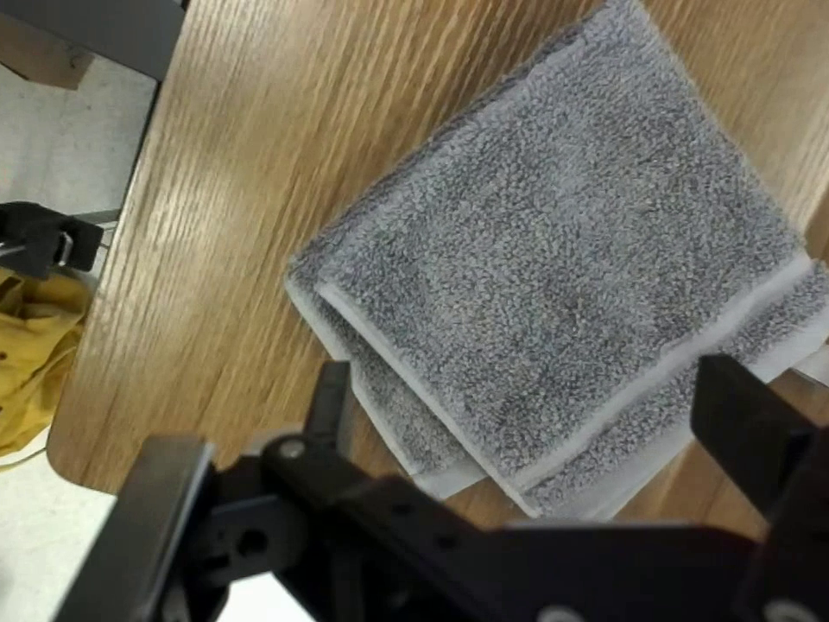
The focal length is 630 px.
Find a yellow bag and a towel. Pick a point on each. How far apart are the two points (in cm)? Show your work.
Yellow bag: at (9, 364), depth ≈ 78.7 cm
Towel: at (556, 234), depth ≈ 24.0 cm
Offset in the image plane ≈ 57.2 cm
Depth offset = 78.7 − 24.0 = 54.7 cm
Total distance = √(offset in the image plane² + depth offset²) = √(57.2² + 54.7²) = 79.1 cm
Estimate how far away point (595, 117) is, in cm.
23.4
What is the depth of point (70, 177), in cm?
94.8
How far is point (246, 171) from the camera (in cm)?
25.6
